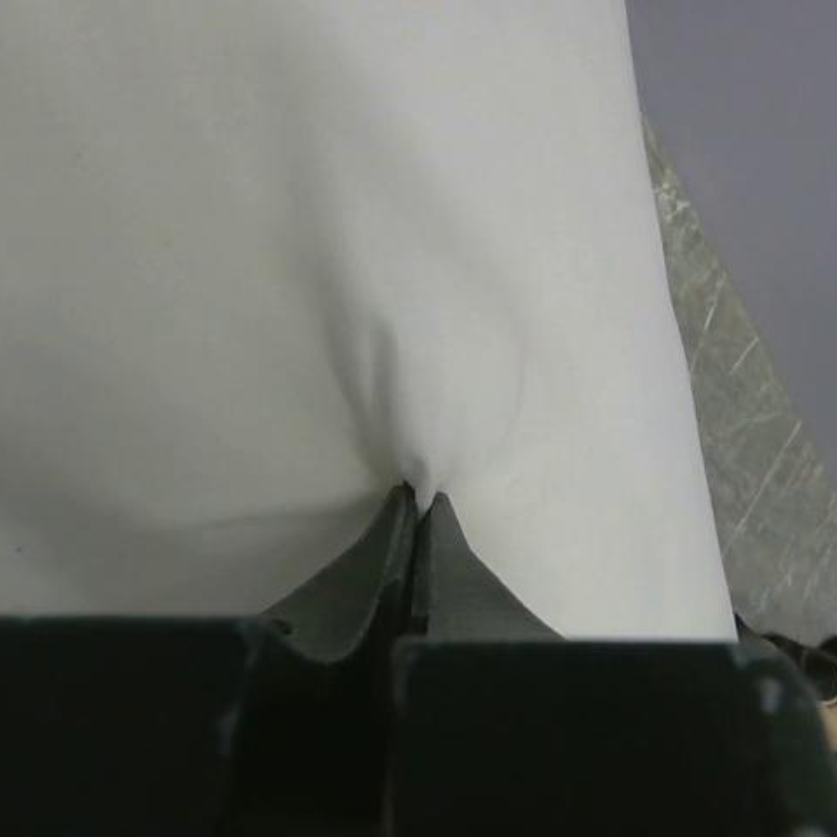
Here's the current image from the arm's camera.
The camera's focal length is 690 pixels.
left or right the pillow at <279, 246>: Left
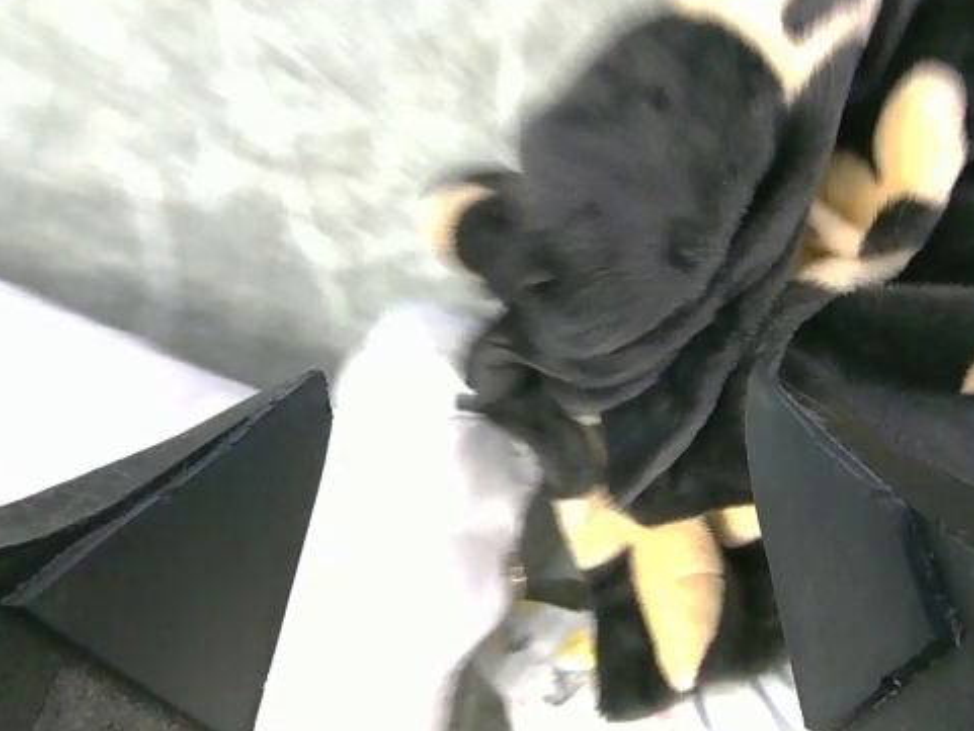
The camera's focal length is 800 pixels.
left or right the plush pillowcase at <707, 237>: Right
